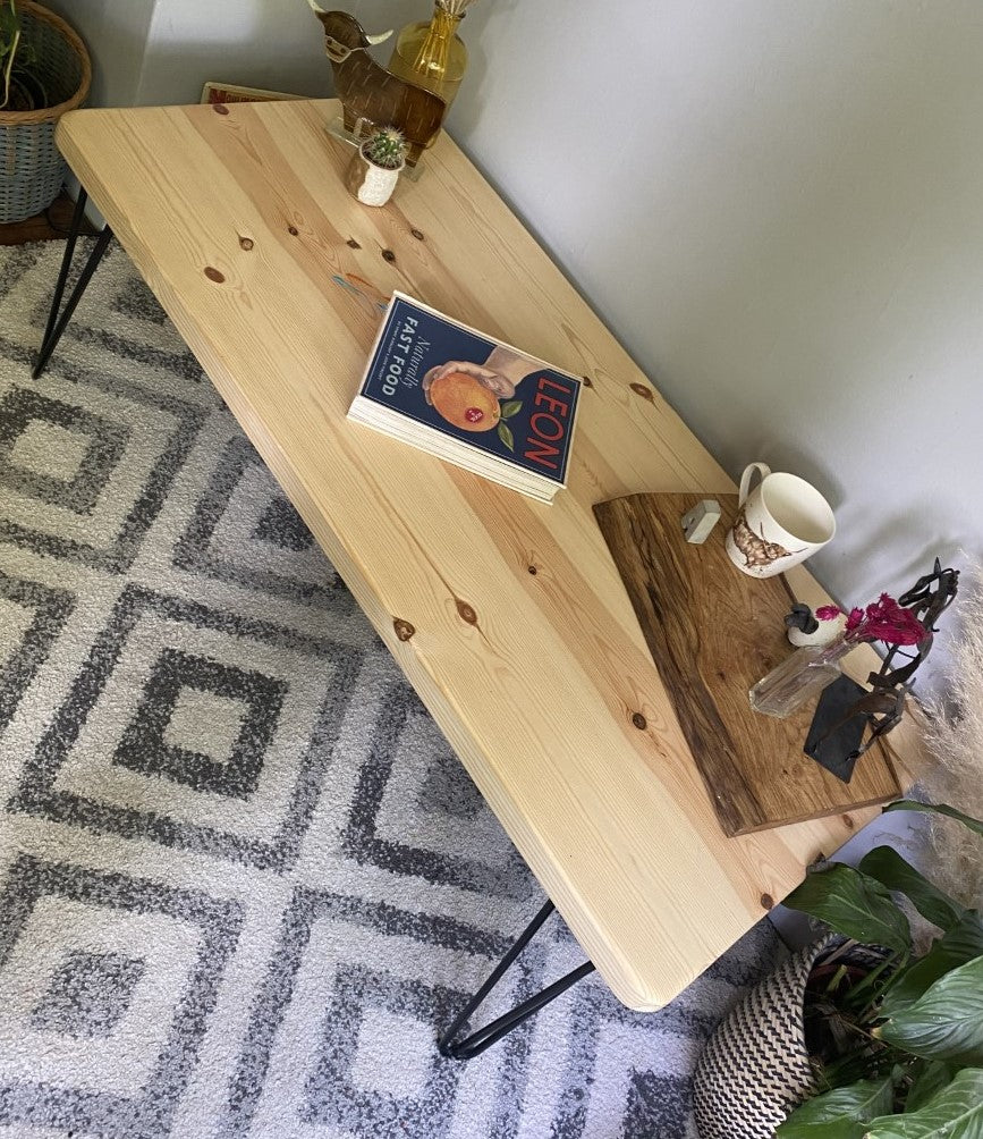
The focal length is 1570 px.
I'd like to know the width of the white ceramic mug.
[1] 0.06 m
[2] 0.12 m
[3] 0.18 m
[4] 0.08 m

4

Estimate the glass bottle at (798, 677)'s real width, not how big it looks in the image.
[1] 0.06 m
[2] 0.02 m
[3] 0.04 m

3

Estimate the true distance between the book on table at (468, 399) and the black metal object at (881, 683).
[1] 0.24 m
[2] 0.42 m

2

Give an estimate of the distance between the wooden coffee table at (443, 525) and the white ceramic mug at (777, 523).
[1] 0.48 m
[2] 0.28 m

2

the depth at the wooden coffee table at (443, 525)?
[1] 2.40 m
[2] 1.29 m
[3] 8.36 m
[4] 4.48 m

2

